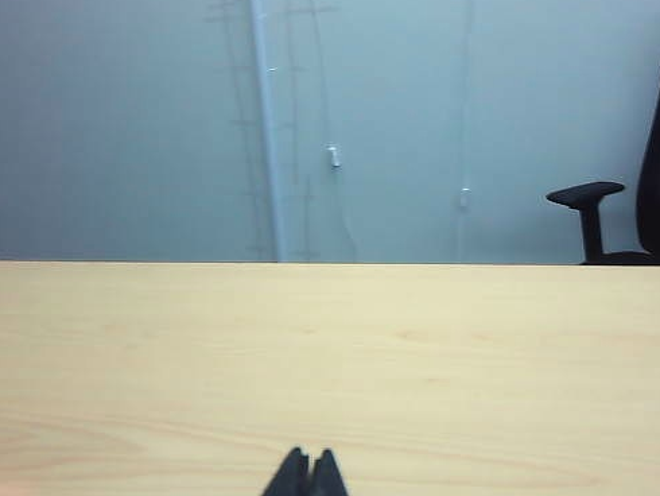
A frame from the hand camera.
1. what depth is point (33, 144) at
~6.6 ft.
2. Please tell me the depth of point (111, 479) as seen from the camera.
~1.4 ft.
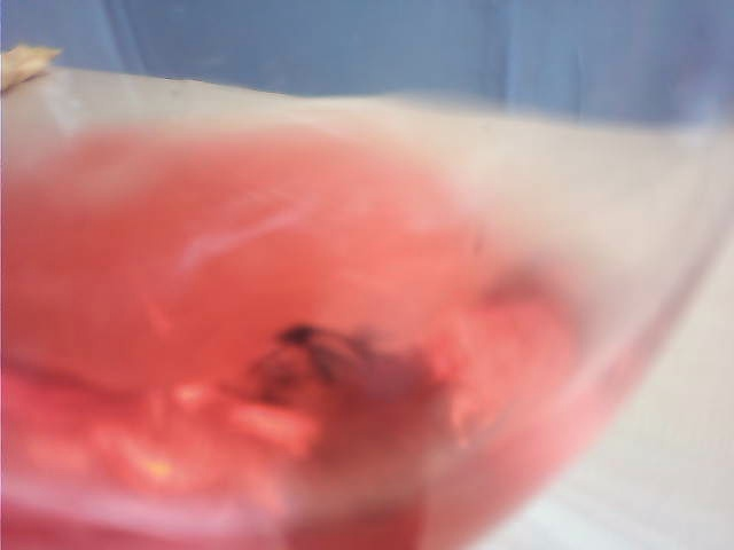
3. what depth is point (678, 492) at
~0.7 ft.
4. Please tell me the depth of point (717, 399) as seen from the camera.
~0.9 ft.
